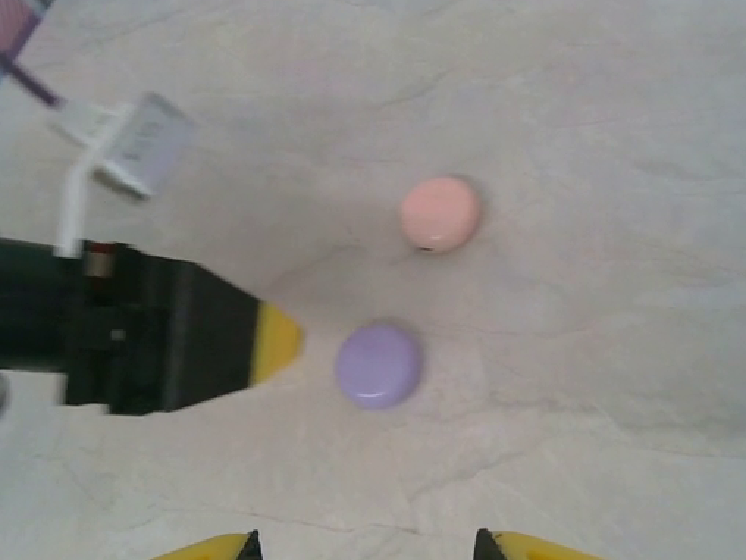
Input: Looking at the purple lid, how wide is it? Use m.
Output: Looks like 0.050 metres.
